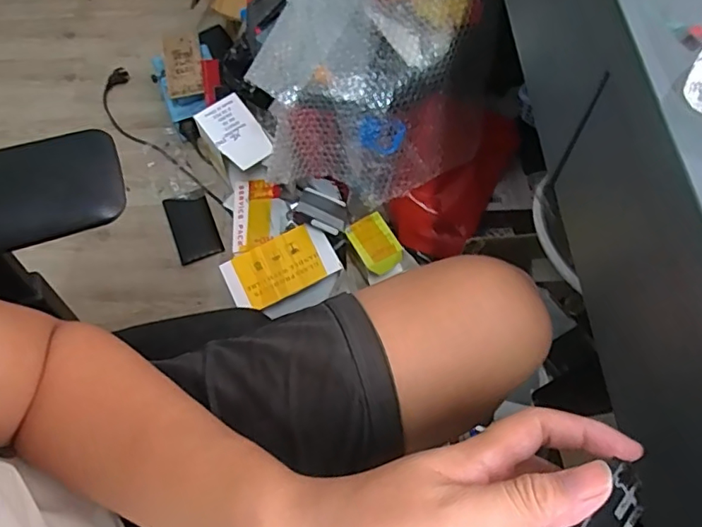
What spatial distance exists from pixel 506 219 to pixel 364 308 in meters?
0.648

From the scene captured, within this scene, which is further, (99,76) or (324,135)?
(99,76)

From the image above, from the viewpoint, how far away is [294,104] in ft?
2.608

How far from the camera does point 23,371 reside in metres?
0.318

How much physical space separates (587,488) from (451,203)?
0.802 metres

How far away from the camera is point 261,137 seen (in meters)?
1.007

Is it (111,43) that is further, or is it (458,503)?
(111,43)

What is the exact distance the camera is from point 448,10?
2.624ft

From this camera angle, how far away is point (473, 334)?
392 millimetres

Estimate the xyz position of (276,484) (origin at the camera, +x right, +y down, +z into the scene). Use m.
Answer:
(-0.036, 0.106, 0.258)

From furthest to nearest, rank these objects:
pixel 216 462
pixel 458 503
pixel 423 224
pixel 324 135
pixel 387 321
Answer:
pixel 423 224
pixel 324 135
pixel 387 321
pixel 216 462
pixel 458 503

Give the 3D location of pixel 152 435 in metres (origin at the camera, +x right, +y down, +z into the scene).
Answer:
(-0.111, 0.096, 0.300)

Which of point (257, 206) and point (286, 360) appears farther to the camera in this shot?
point (257, 206)

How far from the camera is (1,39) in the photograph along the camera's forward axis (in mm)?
1371

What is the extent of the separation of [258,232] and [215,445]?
81.7cm

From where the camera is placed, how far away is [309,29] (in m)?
0.820

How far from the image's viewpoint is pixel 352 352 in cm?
40.4

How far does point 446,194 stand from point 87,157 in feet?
2.224

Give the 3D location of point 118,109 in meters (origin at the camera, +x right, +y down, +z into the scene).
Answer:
(-0.562, -0.373, 1.300)

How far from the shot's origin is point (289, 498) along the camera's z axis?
0.825 ft

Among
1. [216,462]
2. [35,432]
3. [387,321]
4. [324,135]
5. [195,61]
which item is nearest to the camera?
[216,462]

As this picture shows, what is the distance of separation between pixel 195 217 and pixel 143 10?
0.704 meters

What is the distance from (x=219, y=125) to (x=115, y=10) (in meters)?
0.719
